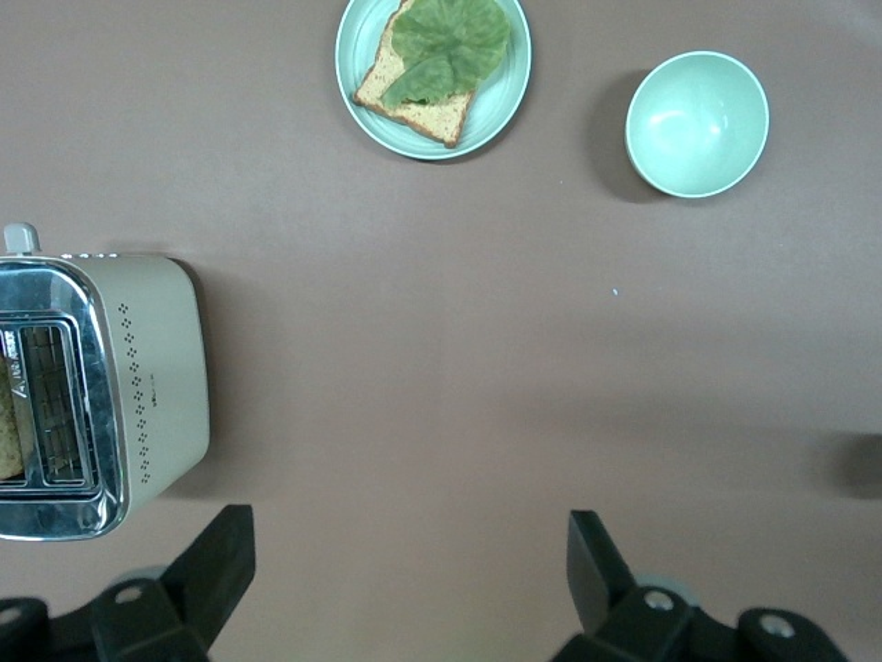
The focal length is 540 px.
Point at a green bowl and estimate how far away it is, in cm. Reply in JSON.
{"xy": [696, 127], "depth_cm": 54.6}
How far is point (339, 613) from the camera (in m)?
0.663
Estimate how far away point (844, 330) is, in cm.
58.5
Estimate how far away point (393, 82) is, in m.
0.536
